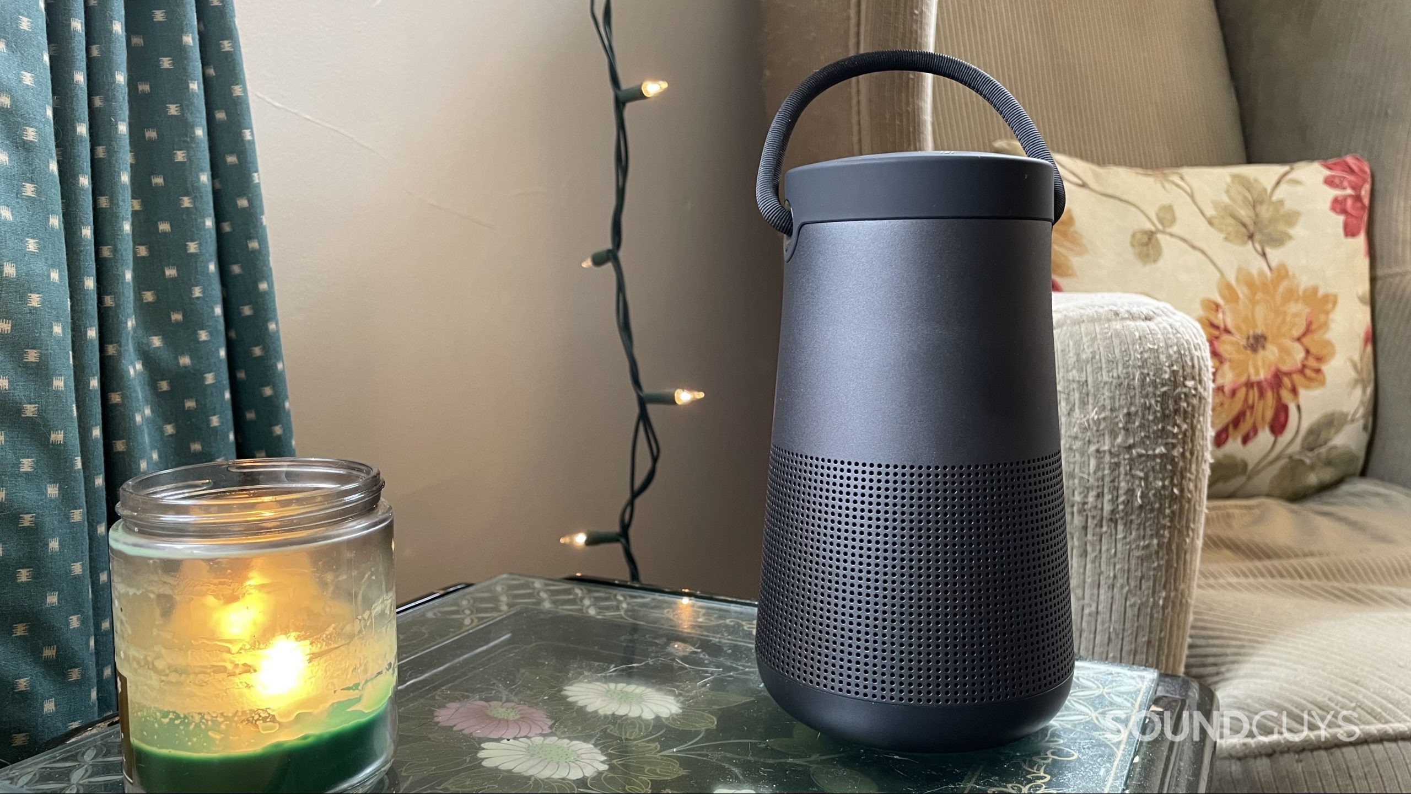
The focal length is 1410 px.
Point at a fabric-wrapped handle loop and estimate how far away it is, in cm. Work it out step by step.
Location: (871, 66)
Opposite edges: (766, 137), (1018, 101)
Size in the image = sqrt((1018 - 766)^2 + (137 - 101)^2) = 255 px
Real size: about 9.2 cm
Distance = focal length * real size / size in the image = 1410 * 9.2 / 255 = 50.9 cm
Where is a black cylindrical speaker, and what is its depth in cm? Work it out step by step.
Location: (913, 437)
Opposite edges: (913, 53), (919, 747)
Size in the image = sqrt((919 - 913)^2 + (747 - 53)^2) = 694 px
Real size: about 22.6 cm
Distance = focal length * real size / size in the image = 1410 * 22.6 / 694 = 45.9 cm
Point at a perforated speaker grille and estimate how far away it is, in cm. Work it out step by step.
Location: (916, 579)
Opposite edges: (764, 566), (1068, 596)
Size in the image = sqrt((1068 - 764)^2 + (596 - 566)^2) = 305 px
Real size: about 10.0 cm
Distance = focal length * real size / size in the image = 1410 * 10.0 / 305 = 46.2 cm
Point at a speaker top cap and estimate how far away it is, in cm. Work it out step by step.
Location: (920, 188)
Opposite edges: (785, 191), (1053, 185)
Size in the image = sqrt((1053 - 785)^2 + (191 - 185)^2) = 268 px
Real size: about 8.6 cm
Distance = focal length * real size / size in the image = 1410 * 8.6 / 268 = 45.2 cm
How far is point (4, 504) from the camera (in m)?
0.522
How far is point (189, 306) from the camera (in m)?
0.604
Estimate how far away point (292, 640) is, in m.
0.432
